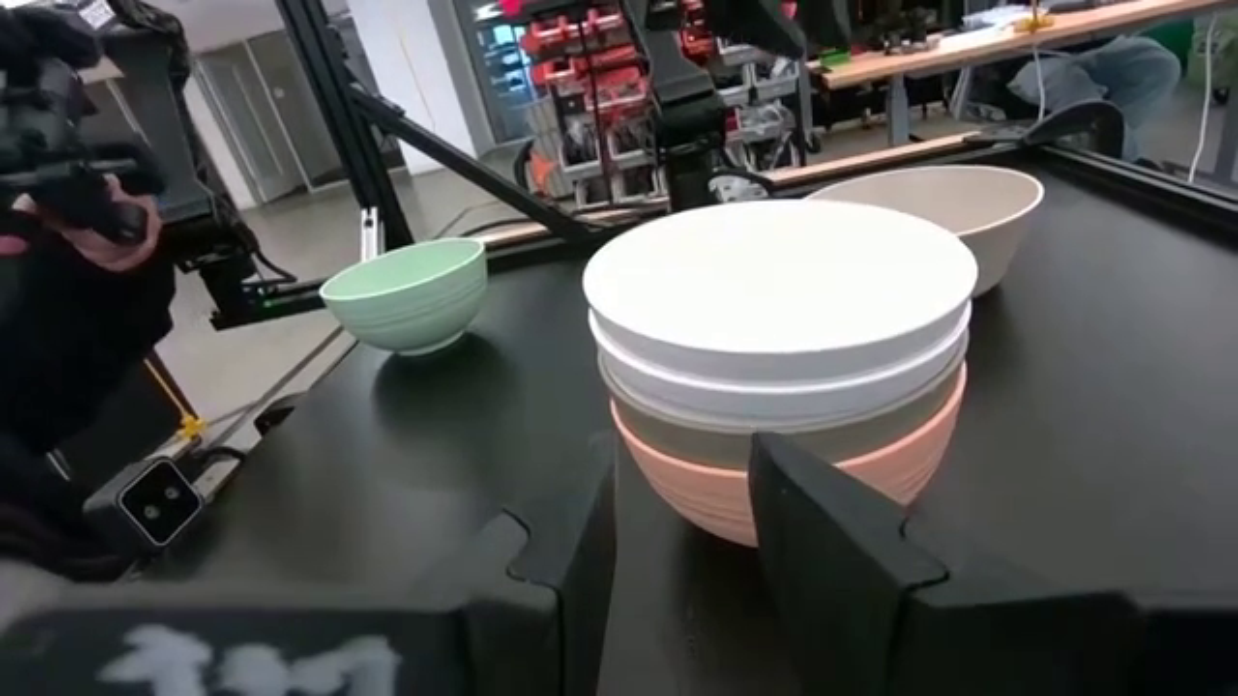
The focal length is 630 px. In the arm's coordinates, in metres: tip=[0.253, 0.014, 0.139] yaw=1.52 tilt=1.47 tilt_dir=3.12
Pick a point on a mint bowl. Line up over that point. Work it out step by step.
Mint bowl: at (403, 290)
Going straight down, the gripper lands: below the picture
Gap right in the picture ≈ -0.209 m
Gap up in the picture ≈ 0.383 m
Picture right, in the arm's axes = (cos(yaw), sin(yaw)) = (cos(1.52), sin(1.52)) = (0.051, 0.999)
Picture up, in the arm's axes = (-sin(yaw), cos(yaw)) = (-0.999, 0.051)
Move = gap right * picture right + gap up * picture up = -0.209 * (0.051, 0.999) + 0.383 * (-0.999, 0.051) = (-0.393, -0.189) m
New position = tip + move = (0.253, 0.014) + (-0.393, -0.189) = (-0.140, -0.175) m
Distance to move = sqrt((-0.393)^2 + (-0.189)^2) = 0.436 m
Lined up to begin with (within 0.02 m)? 0.436 >= 0.02, so no
